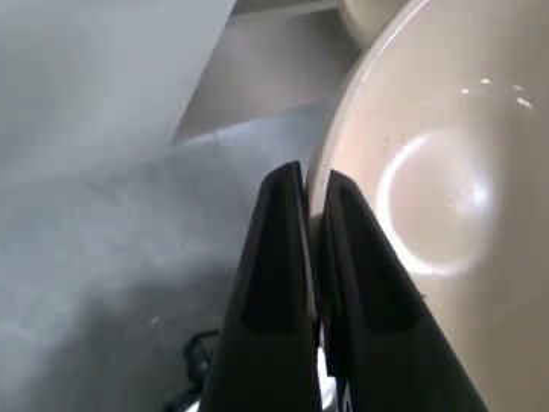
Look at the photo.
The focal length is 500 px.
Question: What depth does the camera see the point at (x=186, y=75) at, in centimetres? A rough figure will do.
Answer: That's 43cm.

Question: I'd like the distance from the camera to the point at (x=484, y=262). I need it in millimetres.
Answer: I'd estimate 169mm.

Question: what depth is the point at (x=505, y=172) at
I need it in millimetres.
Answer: Somewhere near 167mm.

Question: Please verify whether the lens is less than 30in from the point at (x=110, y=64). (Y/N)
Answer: Y

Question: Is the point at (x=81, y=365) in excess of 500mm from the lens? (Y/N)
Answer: Y

